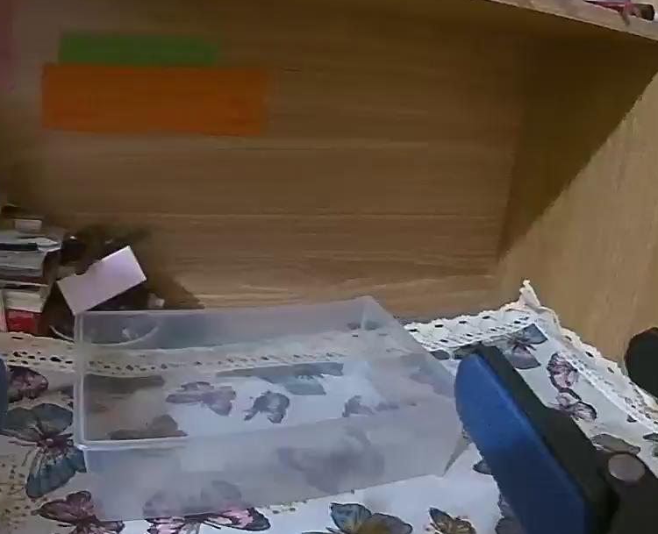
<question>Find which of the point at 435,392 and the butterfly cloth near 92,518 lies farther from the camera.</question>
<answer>The point at 435,392</answer>
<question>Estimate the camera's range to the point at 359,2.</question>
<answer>40.8cm</answer>
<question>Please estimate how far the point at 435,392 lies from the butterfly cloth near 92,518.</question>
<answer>25.5cm</answer>
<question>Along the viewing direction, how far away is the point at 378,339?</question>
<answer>47.5cm</answer>
